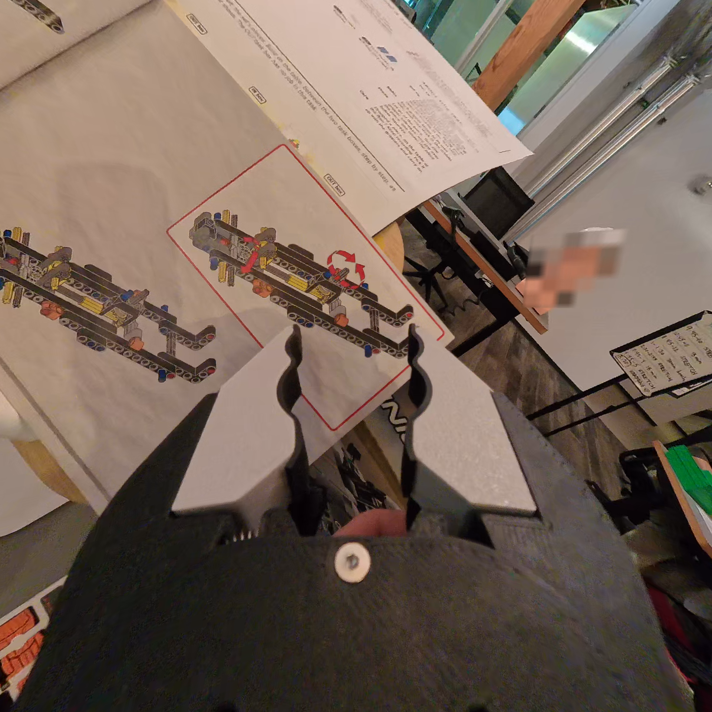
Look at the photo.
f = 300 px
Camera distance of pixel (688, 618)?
1.610 m.

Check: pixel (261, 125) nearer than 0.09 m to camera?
No.

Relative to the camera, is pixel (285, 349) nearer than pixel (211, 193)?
Yes.

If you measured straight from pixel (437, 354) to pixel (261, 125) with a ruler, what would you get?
0.167 m.

